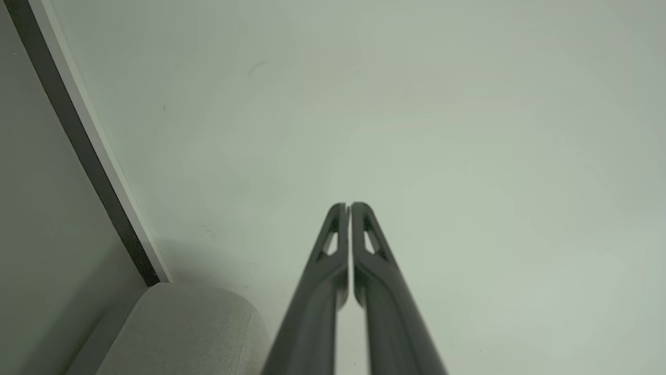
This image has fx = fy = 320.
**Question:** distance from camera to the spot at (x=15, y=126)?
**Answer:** around 48.8 centimetres

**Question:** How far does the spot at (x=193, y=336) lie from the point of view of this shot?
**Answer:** around 57.6 centimetres

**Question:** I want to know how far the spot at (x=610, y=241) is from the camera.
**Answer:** around 70.3 centimetres

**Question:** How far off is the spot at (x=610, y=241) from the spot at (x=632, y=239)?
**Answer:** around 4.9 centimetres

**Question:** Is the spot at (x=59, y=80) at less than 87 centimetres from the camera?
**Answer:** yes

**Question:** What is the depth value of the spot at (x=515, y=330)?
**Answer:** around 91.5 centimetres

